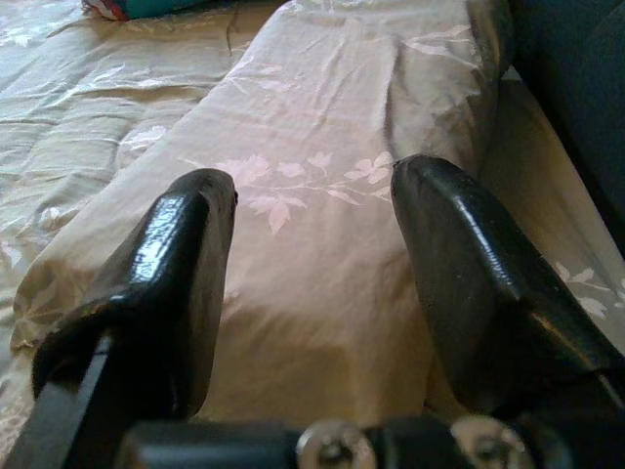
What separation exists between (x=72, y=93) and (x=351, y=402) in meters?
0.730

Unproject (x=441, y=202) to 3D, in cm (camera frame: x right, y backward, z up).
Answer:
(2.5, -7.2, 0.5)

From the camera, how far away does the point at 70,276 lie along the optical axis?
333 mm

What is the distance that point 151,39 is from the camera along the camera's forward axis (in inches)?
31.38

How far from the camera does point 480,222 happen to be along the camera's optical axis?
0.210 ft

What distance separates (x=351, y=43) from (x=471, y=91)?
173 mm

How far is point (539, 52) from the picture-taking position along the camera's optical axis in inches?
22.24

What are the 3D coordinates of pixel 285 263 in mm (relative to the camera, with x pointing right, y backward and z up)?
(-17, -285, -24)

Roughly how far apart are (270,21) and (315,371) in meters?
0.555

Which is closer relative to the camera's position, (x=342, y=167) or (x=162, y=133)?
(x=342, y=167)

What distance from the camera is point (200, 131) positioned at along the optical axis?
433 mm

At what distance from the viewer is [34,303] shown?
0.360 m

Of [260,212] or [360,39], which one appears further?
[360,39]

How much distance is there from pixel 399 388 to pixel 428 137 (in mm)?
226

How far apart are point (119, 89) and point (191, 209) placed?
0.743 meters

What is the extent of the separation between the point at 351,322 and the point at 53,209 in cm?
45.0

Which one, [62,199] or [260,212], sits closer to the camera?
[260,212]

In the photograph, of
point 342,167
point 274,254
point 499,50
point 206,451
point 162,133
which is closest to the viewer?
point 206,451

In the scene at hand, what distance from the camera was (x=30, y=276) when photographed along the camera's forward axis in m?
0.352

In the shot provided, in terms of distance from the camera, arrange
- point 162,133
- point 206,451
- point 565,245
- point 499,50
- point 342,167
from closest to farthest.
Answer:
point 206,451 < point 342,167 < point 565,245 < point 499,50 < point 162,133

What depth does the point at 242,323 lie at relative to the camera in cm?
27.1

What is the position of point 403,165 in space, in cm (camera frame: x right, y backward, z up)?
(2.3, -9.4, 1.6)

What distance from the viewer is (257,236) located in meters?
0.307
